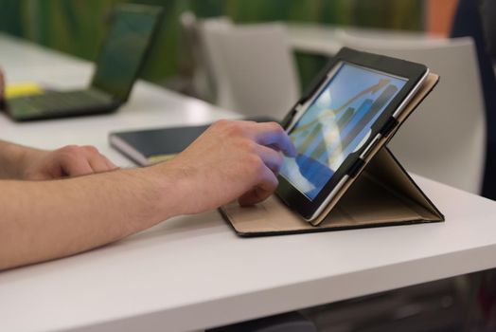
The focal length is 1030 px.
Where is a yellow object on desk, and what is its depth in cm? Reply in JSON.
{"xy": [23, 89], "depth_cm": 182.3}
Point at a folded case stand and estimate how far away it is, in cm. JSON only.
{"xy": [354, 199], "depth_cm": 115.2}
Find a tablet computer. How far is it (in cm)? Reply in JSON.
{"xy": [344, 124], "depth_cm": 113.5}
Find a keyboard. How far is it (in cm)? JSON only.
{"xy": [58, 103], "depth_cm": 166.2}
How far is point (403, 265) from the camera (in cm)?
101.3
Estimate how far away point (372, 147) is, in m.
1.077
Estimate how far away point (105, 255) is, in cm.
103.6
